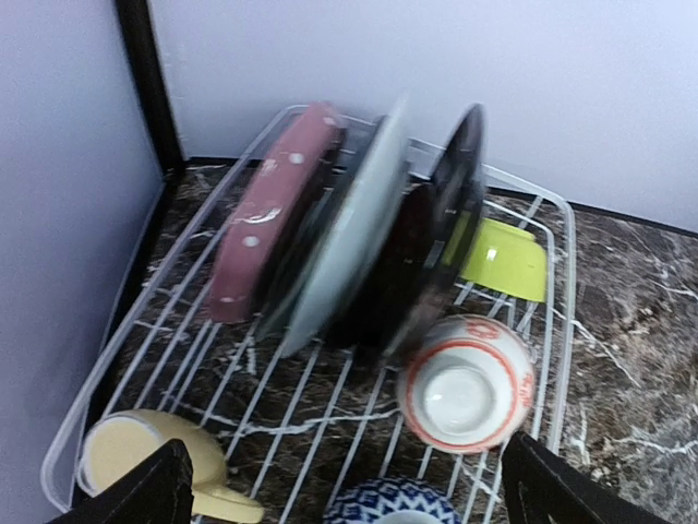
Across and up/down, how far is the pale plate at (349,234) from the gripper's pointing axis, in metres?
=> 0.002 meters right and 0.027 meters up.
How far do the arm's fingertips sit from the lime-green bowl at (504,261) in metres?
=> 0.227 meters.
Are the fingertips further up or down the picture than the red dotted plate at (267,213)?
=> Down.
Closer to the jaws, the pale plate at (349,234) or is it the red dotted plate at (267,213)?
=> The pale plate.
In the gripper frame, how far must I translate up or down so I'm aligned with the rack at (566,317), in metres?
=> 0.127 meters down.
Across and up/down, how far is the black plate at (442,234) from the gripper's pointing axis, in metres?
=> 0.044 meters right and 0.032 meters up.
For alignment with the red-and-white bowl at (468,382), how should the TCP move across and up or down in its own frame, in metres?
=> 0.081 meters right and 0.076 meters down.
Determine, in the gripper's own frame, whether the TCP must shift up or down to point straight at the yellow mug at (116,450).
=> Down.
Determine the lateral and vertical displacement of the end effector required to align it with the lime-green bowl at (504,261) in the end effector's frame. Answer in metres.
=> 0.125 meters right and 0.023 meters down.
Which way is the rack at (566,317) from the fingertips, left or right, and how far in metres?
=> 0.264 meters right.
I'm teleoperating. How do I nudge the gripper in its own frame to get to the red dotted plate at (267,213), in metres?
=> 0.044 meters left, 0.029 meters up and 0.137 meters forward.
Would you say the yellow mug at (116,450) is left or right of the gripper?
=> Left.
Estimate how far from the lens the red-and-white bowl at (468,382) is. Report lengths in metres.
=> 0.226 meters.
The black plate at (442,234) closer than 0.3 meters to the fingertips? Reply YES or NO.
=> YES.
